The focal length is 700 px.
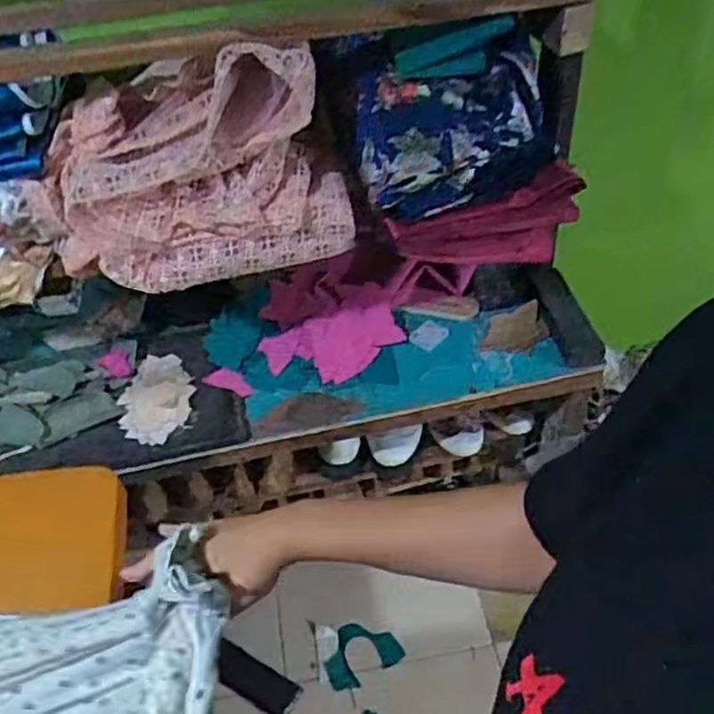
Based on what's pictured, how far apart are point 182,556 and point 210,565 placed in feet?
0.068

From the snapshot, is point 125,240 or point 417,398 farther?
point 417,398

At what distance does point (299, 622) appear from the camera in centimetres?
136.1

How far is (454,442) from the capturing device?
1.161m

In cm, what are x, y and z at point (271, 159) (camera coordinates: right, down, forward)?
(-9.4, -21.7, 77.2)

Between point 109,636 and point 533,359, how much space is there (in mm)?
670

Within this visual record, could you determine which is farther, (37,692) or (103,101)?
(103,101)

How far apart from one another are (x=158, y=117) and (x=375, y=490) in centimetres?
76.1

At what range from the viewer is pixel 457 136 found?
0.750m

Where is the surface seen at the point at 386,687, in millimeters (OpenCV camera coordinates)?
(56, 620, 1317)

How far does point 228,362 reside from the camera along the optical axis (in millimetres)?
1039

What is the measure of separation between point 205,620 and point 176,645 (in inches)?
0.98

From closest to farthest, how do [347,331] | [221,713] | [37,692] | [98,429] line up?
[37,692] → [98,429] → [347,331] → [221,713]

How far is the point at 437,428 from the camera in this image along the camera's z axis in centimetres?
113.0

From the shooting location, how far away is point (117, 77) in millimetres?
750

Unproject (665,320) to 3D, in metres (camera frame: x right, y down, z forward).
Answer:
(0.685, -0.080, 1.561)

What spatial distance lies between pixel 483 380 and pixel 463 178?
1.090ft

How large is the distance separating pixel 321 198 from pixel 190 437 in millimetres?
374

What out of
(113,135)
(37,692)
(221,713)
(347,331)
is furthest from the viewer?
(221,713)

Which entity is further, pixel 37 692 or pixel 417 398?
pixel 417 398

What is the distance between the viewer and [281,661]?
1.333 m

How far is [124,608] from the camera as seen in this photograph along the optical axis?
1.876ft

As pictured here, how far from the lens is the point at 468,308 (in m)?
1.074
